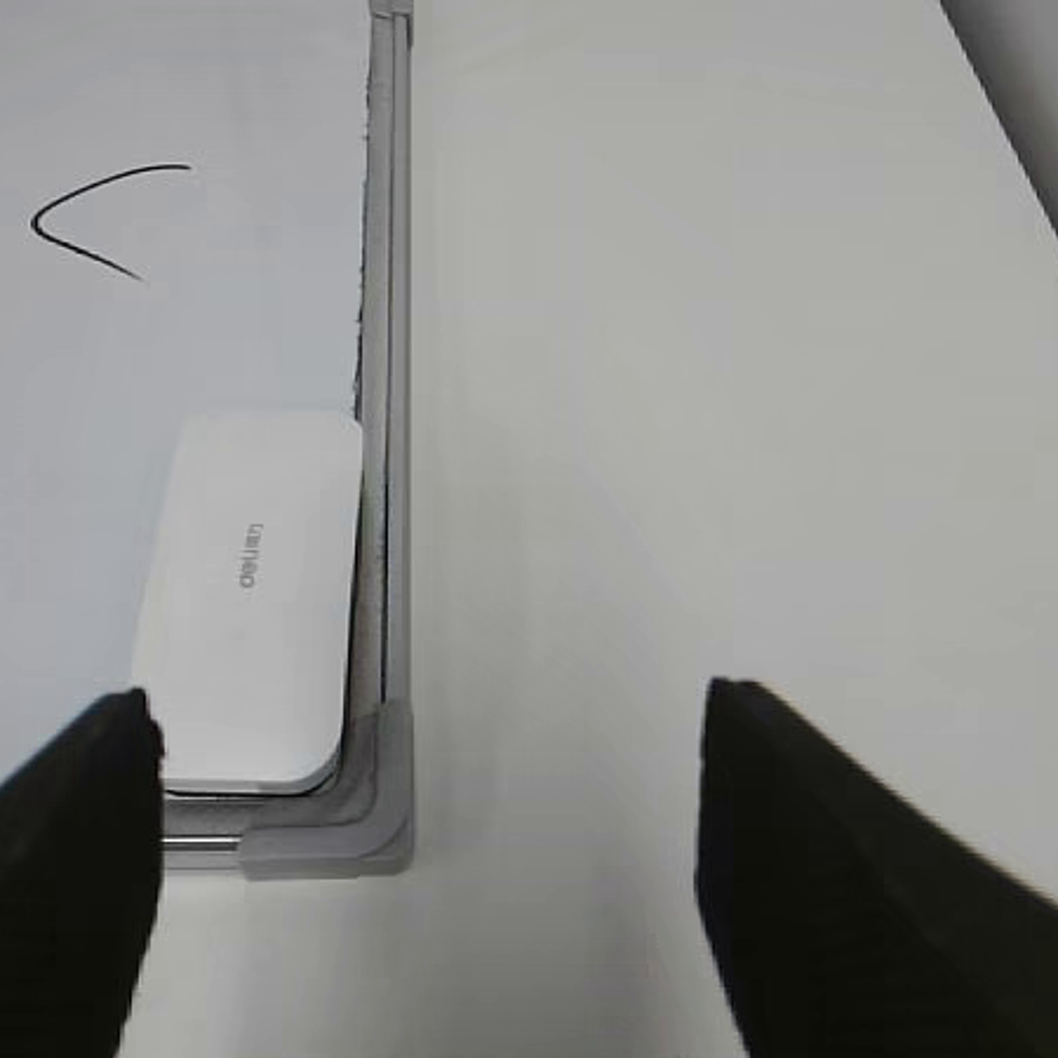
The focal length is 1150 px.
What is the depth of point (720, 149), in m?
0.51
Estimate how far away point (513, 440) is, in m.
0.42
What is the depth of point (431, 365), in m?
0.44
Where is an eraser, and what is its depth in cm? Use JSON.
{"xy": [250, 600], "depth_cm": 35.2}
